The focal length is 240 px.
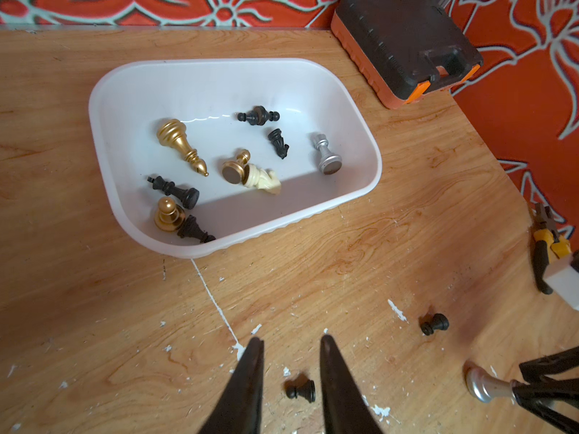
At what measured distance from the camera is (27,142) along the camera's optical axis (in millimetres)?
212

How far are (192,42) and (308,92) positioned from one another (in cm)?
16.5

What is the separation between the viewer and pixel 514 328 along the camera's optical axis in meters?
0.324

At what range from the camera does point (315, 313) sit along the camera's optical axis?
0.801 ft

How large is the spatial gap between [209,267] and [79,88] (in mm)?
215

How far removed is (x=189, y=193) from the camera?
223 millimetres

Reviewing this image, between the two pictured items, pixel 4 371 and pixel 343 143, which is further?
pixel 343 143

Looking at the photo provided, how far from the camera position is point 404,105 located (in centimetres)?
41.9

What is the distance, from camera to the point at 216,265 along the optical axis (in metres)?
0.229

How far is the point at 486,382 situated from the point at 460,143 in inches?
13.96

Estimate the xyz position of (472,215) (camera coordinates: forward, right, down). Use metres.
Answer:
(0.377, 0.283, -0.002)

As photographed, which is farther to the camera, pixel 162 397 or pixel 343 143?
pixel 343 143

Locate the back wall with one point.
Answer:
(165, 11)

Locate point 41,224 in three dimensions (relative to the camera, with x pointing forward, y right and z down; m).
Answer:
(0.196, -0.199, 0.005)

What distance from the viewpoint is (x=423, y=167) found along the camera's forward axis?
37.9 centimetres

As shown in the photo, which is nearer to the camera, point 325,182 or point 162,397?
point 162,397

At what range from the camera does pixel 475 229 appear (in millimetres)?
369

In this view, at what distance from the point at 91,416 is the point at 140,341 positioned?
0.047m
